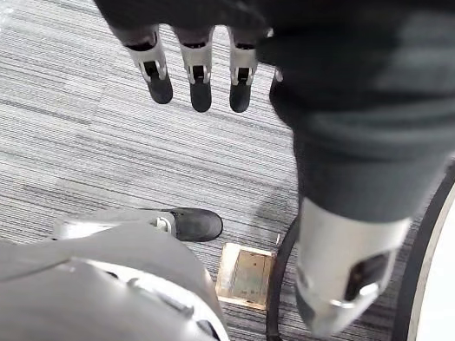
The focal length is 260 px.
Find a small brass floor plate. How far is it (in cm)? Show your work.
Location: (245, 266)
Edges: (239, 304), (249, 247)
Span in pixels = √((249 - 239)² + (304 - 247)²) = 58 px
Physical span ≈ 11.0 cm
Depth = focal length · physical span / span in pixels = 260 · 11.0 / 58 = 49.3 cm
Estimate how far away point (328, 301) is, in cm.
8.0
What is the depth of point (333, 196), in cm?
6.3
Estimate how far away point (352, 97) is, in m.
0.052
